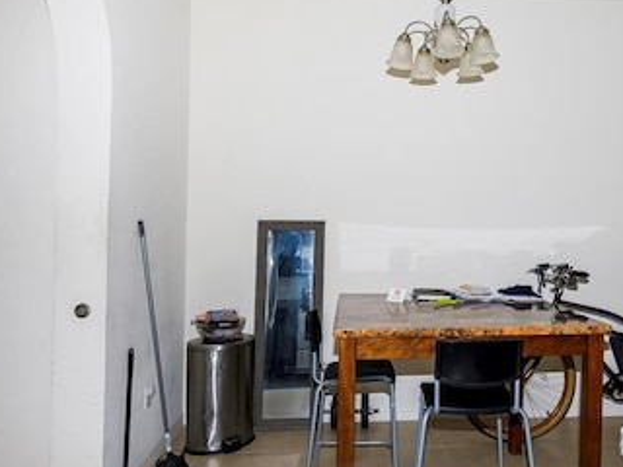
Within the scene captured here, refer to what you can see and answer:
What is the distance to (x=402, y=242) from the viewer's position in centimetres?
359

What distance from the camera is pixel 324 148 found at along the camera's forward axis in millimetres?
3660

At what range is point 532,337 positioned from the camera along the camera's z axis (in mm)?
2067

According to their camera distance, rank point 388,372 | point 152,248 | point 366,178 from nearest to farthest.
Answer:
point 388,372 < point 152,248 < point 366,178

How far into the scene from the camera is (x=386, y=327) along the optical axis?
206cm

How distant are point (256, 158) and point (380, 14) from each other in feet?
4.20

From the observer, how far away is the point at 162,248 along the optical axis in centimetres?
325

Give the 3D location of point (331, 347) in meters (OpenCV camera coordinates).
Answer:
(0.16, 0.78, 3.64)

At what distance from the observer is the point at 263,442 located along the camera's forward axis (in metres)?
3.35

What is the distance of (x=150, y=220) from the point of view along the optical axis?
9.97 feet

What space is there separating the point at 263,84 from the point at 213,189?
0.78 metres

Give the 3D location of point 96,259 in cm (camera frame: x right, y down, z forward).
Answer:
(-88, 12, 248)

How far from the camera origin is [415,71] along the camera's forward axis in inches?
105

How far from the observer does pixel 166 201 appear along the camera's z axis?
3313 millimetres

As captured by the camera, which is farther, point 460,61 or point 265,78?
point 265,78

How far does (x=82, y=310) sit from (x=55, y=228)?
368mm

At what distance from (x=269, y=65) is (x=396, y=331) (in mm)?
2315

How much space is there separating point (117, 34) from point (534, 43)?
8.42 ft

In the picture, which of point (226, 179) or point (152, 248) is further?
point (226, 179)

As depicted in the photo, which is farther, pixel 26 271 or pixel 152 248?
pixel 152 248

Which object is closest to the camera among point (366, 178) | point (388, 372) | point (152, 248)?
point (388, 372)

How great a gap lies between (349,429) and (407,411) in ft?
5.50

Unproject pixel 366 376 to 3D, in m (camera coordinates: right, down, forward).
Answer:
(0.27, 0.65, 2.41)
